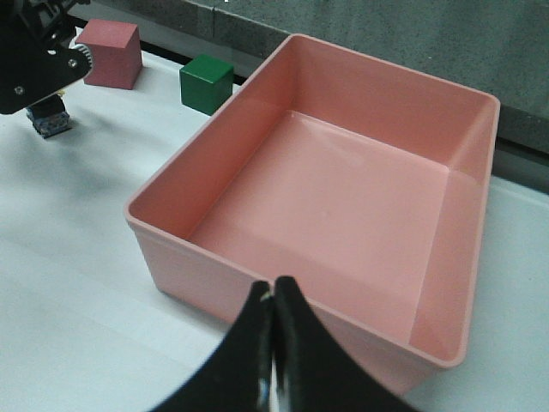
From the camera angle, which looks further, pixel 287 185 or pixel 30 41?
pixel 287 185

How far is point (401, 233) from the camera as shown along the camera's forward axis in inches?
17.14

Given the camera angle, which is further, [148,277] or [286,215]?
[286,215]

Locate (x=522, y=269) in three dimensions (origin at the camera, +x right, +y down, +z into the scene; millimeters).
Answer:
(252, 73, 428)

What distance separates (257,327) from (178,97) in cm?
50.4

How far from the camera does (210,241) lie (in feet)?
1.312

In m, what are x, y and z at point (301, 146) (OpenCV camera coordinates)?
(0.036, -0.060, 0.509)

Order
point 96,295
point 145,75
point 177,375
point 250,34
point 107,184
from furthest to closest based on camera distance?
point 145,75
point 250,34
point 107,184
point 96,295
point 177,375

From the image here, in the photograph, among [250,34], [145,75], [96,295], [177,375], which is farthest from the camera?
[145,75]

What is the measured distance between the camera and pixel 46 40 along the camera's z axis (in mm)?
341

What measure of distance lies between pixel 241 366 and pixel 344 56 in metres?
0.457

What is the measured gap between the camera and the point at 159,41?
59.8 centimetres

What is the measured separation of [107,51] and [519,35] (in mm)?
544

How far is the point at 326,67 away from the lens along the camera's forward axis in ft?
1.634

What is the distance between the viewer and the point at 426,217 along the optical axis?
0.454 meters

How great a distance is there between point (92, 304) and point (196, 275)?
4.17 inches

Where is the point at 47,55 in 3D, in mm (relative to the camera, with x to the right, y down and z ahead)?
(-178, -112, 339)

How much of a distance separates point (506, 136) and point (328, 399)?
1.620ft

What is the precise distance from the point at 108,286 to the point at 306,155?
0.258 metres

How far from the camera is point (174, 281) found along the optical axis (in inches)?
13.16

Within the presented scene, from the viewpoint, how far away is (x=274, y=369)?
0.295 ft

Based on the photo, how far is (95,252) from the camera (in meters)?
0.383

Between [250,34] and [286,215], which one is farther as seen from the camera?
[250,34]
